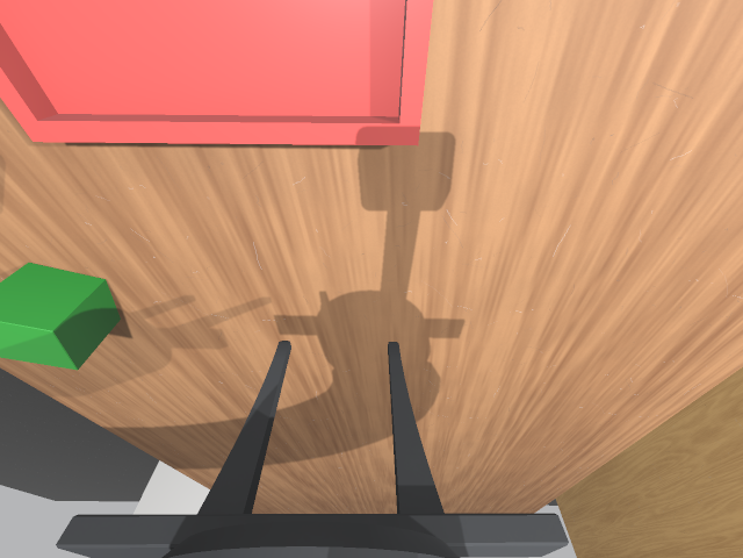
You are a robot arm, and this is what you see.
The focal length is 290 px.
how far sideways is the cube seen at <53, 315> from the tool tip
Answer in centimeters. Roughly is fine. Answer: left: 16 cm
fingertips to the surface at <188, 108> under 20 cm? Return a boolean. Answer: true
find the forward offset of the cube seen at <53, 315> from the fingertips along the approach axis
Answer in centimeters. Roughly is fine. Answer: about 4 cm
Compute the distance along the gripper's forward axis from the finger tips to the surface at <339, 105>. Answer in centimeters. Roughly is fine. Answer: about 6 cm
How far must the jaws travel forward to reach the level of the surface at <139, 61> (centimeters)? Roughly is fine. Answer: about 6 cm
